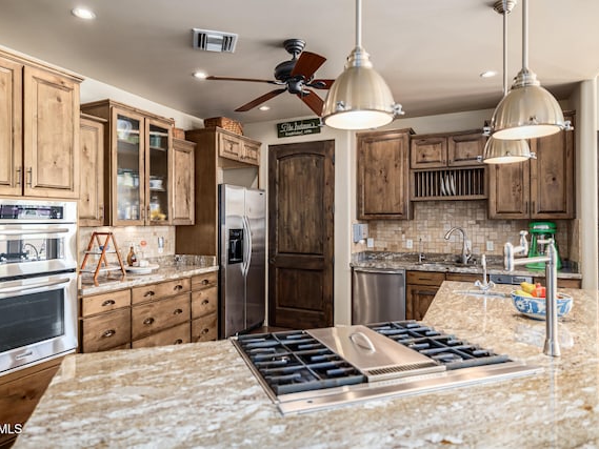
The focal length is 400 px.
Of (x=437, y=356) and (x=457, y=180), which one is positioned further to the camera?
(x=457, y=180)

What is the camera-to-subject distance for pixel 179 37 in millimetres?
2753

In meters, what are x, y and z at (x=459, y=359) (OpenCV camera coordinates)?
(0.53, 0.45, 1.36)

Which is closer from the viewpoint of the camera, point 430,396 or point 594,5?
point 430,396

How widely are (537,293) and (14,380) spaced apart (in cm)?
296

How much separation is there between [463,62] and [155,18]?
237 centimetres

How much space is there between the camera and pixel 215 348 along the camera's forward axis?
58.9 inches

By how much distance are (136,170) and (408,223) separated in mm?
3216

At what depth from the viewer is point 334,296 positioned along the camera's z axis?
4.81 m

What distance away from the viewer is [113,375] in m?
1.21

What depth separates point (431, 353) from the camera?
55.4 inches

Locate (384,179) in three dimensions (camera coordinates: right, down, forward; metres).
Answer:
(0.99, -0.53, 4.74)

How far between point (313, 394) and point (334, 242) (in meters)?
3.75

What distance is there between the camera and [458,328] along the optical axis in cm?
185

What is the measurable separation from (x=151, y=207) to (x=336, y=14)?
2.38 meters

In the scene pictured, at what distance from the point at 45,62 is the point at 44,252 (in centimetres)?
167

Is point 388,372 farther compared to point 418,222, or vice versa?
point 418,222

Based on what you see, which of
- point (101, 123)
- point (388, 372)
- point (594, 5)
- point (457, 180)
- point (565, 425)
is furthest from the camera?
point (457, 180)

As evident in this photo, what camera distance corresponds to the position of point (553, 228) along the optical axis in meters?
4.20

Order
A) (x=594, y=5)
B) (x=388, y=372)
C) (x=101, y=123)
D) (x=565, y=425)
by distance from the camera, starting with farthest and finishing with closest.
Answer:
1. (x=101, y=123)
2. (x=594, y=5)
3. (x=388, y=372)
4. (x=565, y=425)

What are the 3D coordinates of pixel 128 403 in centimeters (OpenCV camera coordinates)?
(-45, 47, 104)

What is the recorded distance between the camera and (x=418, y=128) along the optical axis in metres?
4.93

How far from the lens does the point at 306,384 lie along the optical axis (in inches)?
43.9
